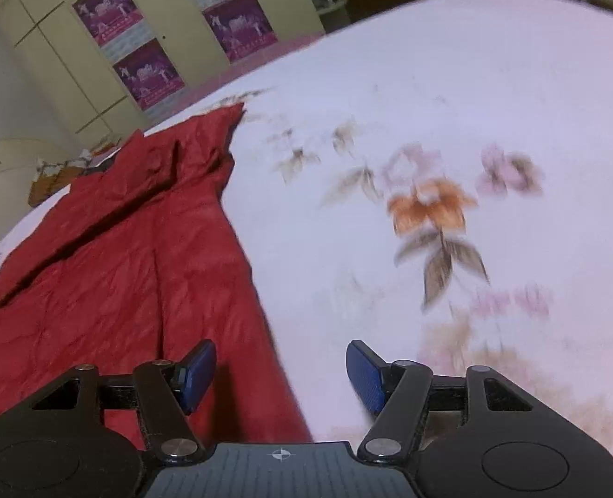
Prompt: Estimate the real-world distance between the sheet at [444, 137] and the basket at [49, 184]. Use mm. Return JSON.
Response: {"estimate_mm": 1968}

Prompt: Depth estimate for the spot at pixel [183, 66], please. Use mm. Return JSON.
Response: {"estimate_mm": 1992}

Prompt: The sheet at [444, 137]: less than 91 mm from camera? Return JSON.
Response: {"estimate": false}

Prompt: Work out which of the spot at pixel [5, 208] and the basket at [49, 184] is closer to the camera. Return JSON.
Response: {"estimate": "spot at pixel [5, 208]"}

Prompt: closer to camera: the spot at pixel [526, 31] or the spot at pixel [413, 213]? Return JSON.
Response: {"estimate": "spot at pixel [413, 213]"}

